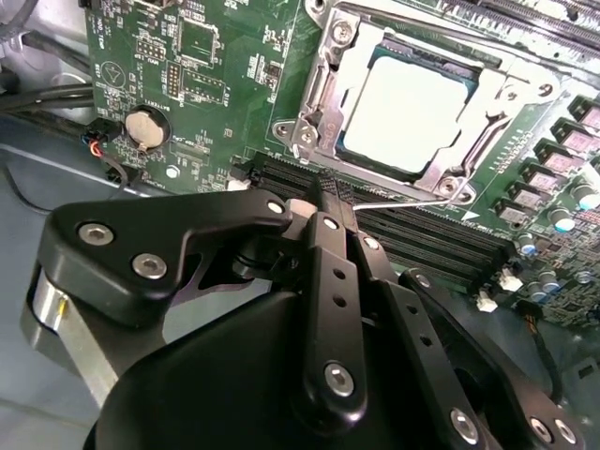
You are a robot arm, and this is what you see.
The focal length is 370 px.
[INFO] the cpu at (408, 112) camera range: 15.2 cm
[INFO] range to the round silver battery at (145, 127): 18.3 cm
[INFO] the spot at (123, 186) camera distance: 19.6 cm
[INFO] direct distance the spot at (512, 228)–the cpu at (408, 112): 8.7 cm
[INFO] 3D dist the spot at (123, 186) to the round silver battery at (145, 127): 3.5 cm
